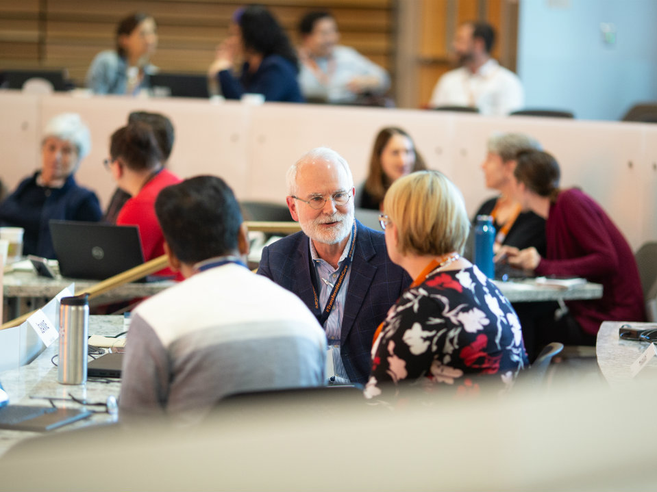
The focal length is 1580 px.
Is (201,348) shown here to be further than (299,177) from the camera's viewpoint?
No

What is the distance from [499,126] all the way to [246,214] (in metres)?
4.10

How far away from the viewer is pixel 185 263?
3029mm

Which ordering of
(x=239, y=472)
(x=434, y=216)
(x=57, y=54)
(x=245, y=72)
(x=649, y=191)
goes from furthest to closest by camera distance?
(x=57, y=54) > (x=245, y=72) > (x=649, y=191) > (x=434, y=216) > (x=239, y=472)

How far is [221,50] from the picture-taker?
13547 mm

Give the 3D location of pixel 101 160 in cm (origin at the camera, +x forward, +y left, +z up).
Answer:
(1157, 167, 63)

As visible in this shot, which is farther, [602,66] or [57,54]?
[57,54]

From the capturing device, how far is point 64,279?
256 inches

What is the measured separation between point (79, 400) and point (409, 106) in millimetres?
14106

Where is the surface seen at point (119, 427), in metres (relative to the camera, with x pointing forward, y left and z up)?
(2.66, 0.35, -0.31)

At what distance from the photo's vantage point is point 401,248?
3730 millimetres

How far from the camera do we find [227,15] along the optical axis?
18.4 meters

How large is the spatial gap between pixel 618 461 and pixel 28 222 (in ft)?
26.7

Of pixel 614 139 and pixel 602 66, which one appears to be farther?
pixel 602 66

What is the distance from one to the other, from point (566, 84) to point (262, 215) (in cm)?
695

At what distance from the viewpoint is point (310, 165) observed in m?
4.77

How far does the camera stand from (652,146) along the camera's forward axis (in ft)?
31.8

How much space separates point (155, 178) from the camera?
6.83 m

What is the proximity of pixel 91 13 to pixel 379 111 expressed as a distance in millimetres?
7579

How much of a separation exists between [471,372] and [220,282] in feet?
2.57

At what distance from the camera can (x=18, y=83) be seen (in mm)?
12321

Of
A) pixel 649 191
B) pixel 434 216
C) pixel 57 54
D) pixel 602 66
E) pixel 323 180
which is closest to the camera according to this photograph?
pixel 434 216

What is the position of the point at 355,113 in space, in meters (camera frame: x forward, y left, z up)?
(11.17, -0.19, 0.94)
